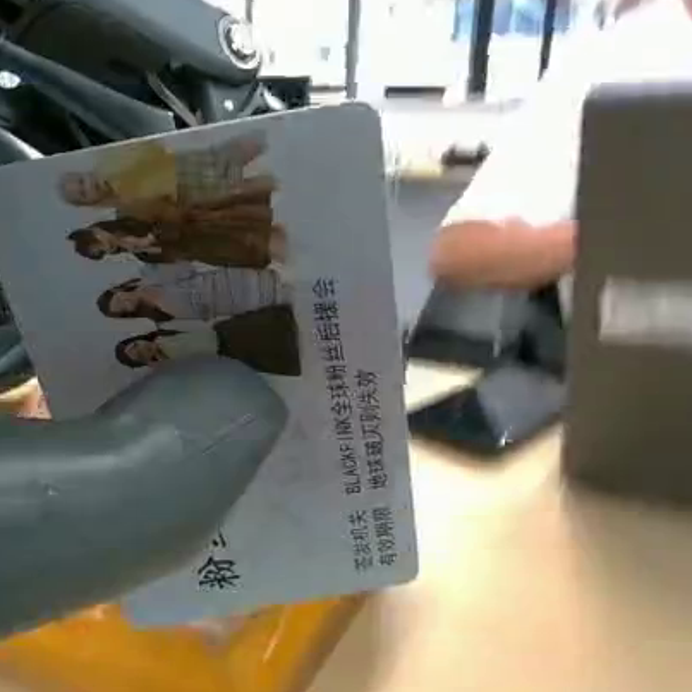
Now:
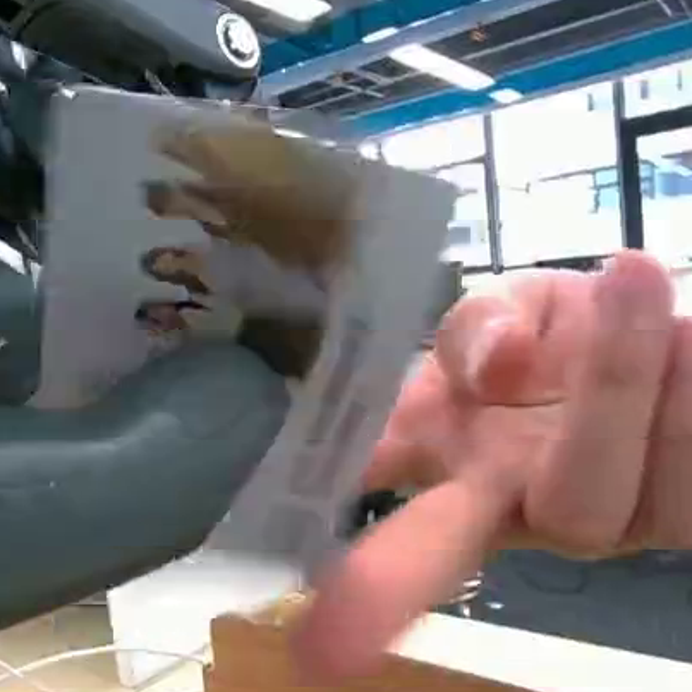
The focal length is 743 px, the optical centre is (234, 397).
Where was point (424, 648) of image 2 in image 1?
hidden
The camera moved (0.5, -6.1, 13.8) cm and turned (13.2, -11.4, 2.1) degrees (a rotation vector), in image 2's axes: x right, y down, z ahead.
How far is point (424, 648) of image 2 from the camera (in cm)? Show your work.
In image 1: hidden, so can't triangulate
Estimated depth ≈ 50.7 cm
